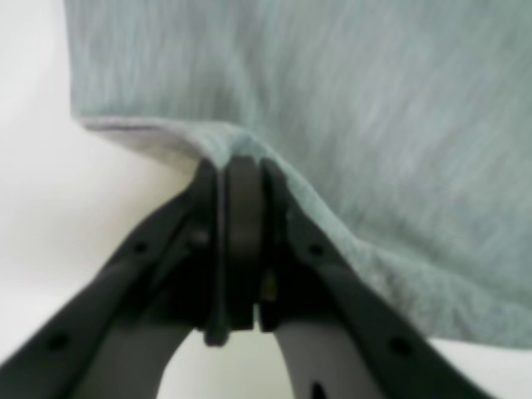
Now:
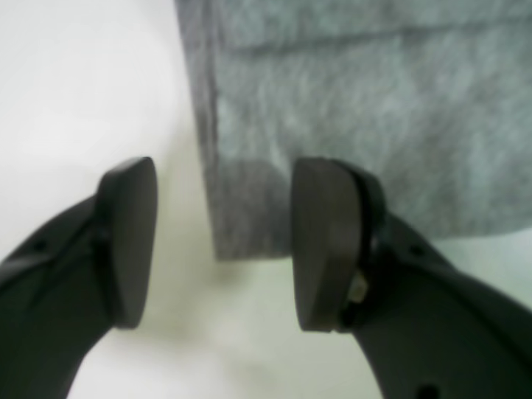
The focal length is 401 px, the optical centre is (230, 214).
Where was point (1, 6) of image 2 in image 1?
out of view
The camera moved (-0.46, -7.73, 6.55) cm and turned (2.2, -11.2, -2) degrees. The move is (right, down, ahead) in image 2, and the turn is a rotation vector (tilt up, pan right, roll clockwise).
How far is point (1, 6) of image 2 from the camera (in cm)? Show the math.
In image 1: out of view, so can't triangulate
Depth ≈ 16.3 cm
